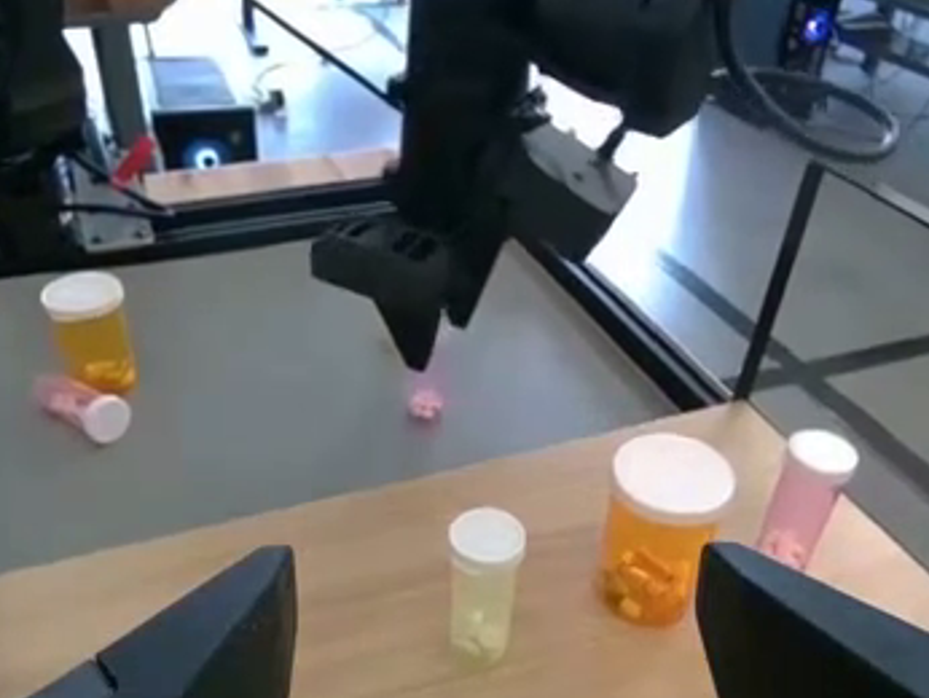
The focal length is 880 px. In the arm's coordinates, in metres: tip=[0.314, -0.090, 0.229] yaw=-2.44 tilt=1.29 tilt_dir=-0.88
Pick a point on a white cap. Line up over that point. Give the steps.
White cap: at (675, 479)
Spot straight below the gripper: below the image
Error right in the image ≈ 0.080 m
Error up in the image ≈ 0.171 m
Image right, in the arm's axes = (cos(yaw), sin(yaw)) = (cos(-2.44), sin(-2.44)) = (-0.764, -0.645)
Image up, in the arm's axes = (-sin(yaw), cos(yaw)) = (0.645, -0.764)
Move = error right × image right + error up × image up = 0.080 × (-0.764, -0.645) + 0.171 × (0.645, -0.764) = (0.049, -0.182) m
Target = tip + move = (0.314, -0.090) + (0.049, -0.182) = (0.363, -0.272) m
Distance to move = √(0.049² + (-0.182)²) = 0.188 m
Lined up before moving (within 0.02 m)? 0.188 ≥ 0.02, so no
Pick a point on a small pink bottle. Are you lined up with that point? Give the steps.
Small pink bottle: at (92, 409)
Spot straight below the gripper: below the image
Error right in the image ≈ -0.199 m
Error up in the image ≈ 0.339 m
Image right, in the arm's axes = (cos(yaw), sin(yaw)) = (cos(-2.44), sin(-2.44)) = (-0.764, -0.645)
Image up, in the arm's axes = (-sin(yaw), cos(yaw)) = (0.645, -0.764)
Move = error right × image right + error up × image up = -0.199 × (-0.764, -0.645) + 0.339 × (0.645, -0.764) = (0.371, -0.131) m
Target = tip + move = (0.314, -0.090) + (0.371, -0.131) = (0.685, -0.221) m
Distance to move = √(0.371² + (-0.131)²) = 0.393 m
Lined up (within 0.02 m)? 0.393 ≥ 0.02, so no
